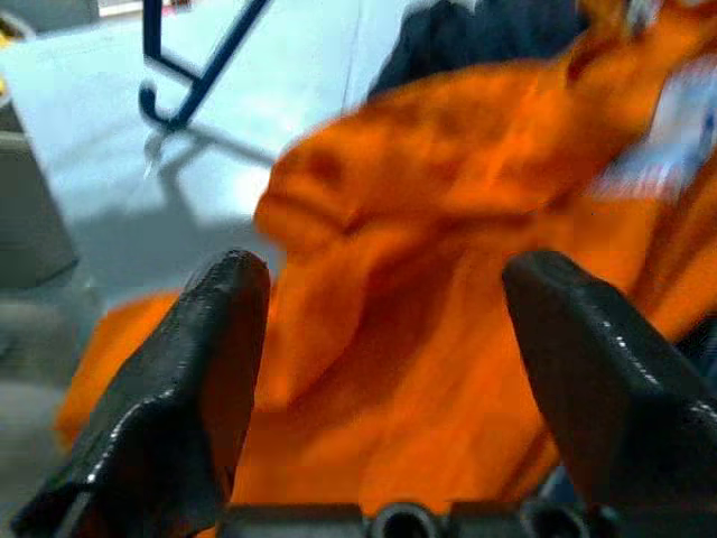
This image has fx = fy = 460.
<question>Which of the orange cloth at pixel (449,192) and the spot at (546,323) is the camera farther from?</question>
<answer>orange cloth at pixel (449,192)</answer>
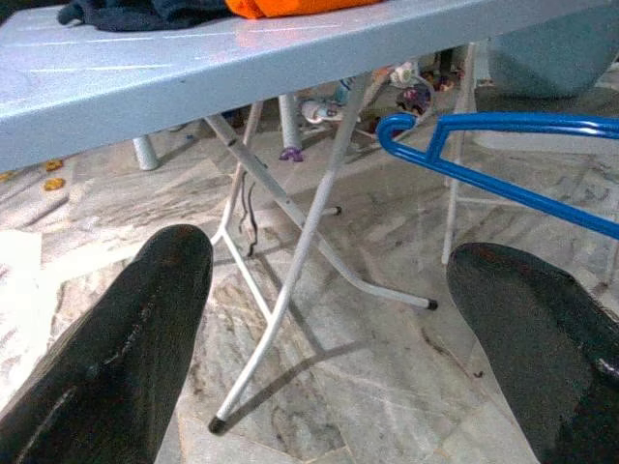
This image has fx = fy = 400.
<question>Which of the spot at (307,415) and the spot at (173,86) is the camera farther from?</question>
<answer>spot at (307,415)</answer>
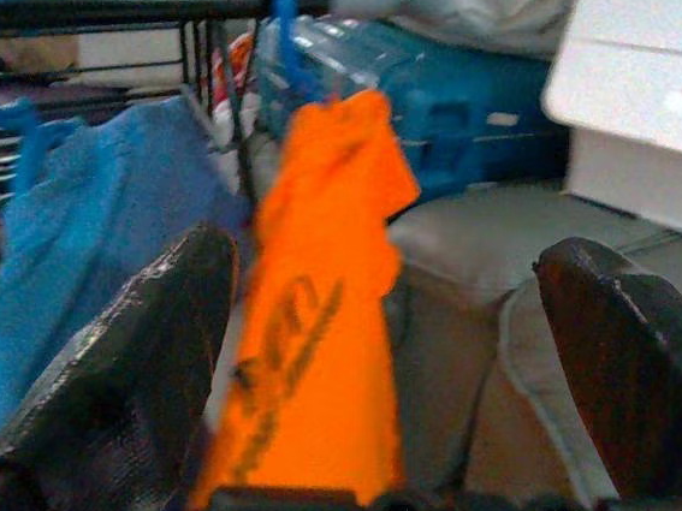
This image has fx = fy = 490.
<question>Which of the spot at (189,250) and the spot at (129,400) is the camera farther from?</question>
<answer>spot at (189,250)</answer>
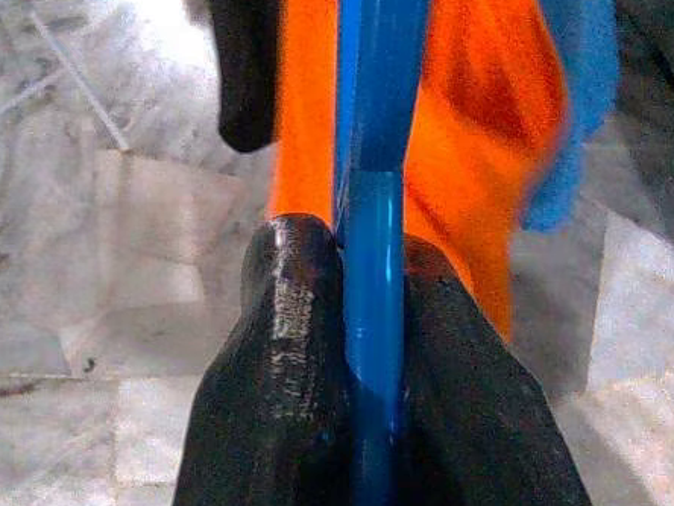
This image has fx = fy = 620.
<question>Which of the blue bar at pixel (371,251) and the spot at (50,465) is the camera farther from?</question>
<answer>spot at (50,465)</answer>
